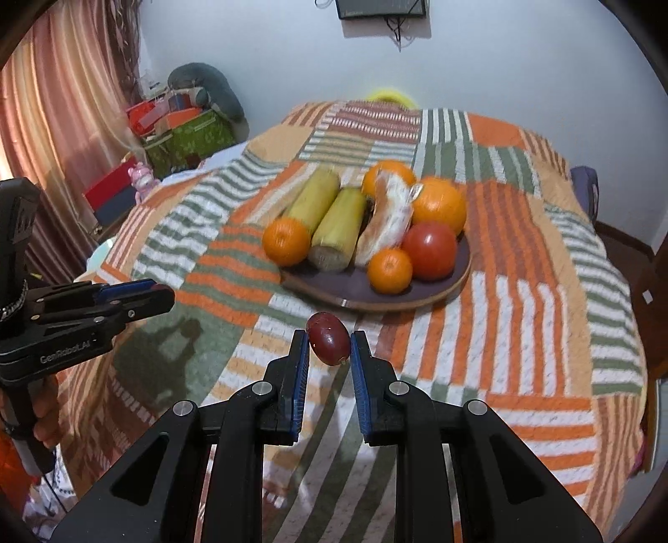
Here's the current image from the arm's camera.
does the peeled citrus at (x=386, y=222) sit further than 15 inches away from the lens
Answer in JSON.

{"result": false}

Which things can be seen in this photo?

A plate of assorted fruit on a patchwork cover, a black gripper, another black robotic gripper at the left, a curtain, and a pile of colourful items by the wall.

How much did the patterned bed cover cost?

The photo can't tell us what the cover cost.

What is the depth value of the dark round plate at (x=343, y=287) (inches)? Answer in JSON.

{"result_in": 7.9}

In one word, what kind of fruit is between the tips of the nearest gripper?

Grape

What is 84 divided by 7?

84 divided by 7 is 12.

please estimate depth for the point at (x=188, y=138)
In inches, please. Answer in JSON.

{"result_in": 45.0}

